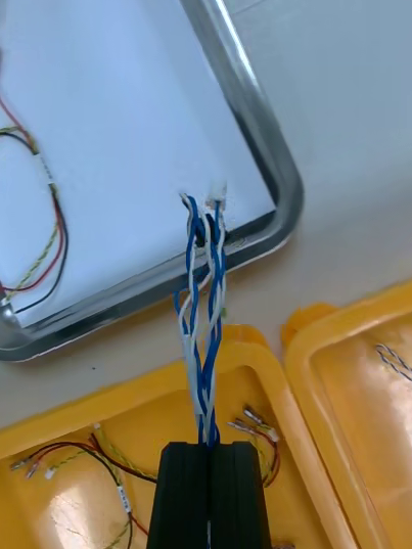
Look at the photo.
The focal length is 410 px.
How far does point <13, 312> sit from point <245, 372>? Use a full sentence. Taking depth into account, point <245, 372> and point <13, 312> are 18.4 centimetres apart.
Is point <50, 16> or point <31, 466> the nearer one? Use a full sentence. Of point <50, 16> and point <31, 466>, the one in front from the camera's view is point <50, 16>.
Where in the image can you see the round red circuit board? I'd need a view that shows the round red circuit board, and this one doesn't.
